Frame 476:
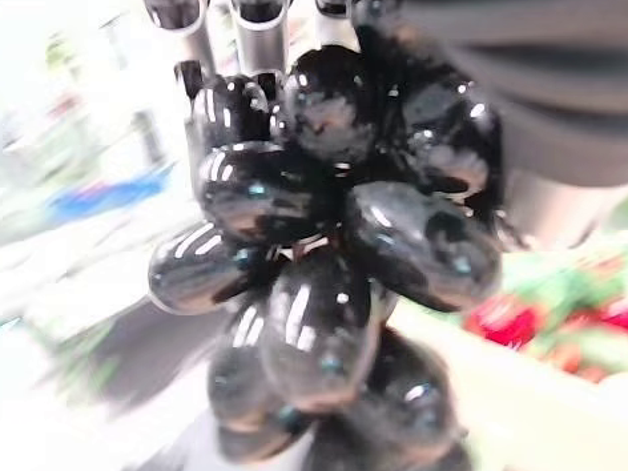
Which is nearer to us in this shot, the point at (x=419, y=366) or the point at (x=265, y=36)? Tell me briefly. Should be the point at (x=419, y=366).
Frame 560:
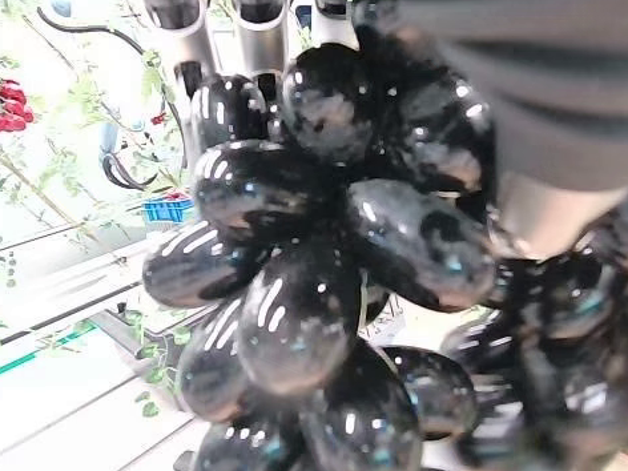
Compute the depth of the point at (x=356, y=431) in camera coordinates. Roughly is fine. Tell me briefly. It's roughly 6 cm from the lens.
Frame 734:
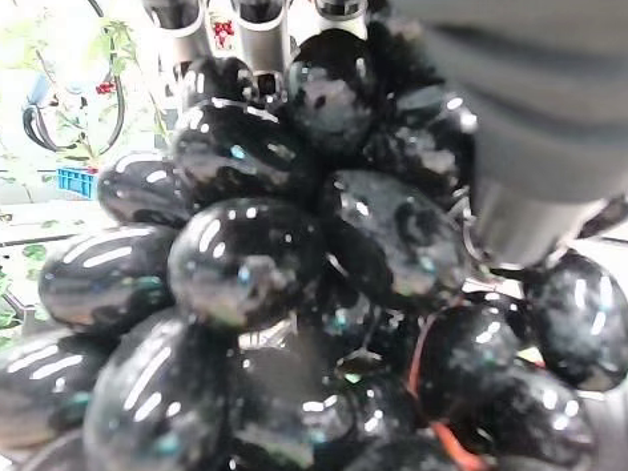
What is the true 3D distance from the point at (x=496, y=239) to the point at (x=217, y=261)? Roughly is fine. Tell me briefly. About 5 cm, straight-line.
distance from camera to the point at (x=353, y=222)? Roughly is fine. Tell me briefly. The depth is 7 cm.
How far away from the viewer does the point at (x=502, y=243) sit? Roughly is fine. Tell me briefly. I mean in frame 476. It's 8 cm away.
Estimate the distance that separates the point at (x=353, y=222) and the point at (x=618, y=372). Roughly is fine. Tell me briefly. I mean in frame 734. approx 6 cm
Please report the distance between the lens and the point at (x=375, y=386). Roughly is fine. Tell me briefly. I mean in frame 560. Somewhere near 7 cm.
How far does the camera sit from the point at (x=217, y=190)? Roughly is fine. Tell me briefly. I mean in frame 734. Looks like 7 cm.
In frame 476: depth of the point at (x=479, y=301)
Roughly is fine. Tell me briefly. 7 cm from the camera.
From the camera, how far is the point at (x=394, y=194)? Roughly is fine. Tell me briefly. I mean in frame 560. Around 7 cm.
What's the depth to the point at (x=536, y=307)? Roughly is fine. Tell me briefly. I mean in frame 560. Looks like 12 cm.
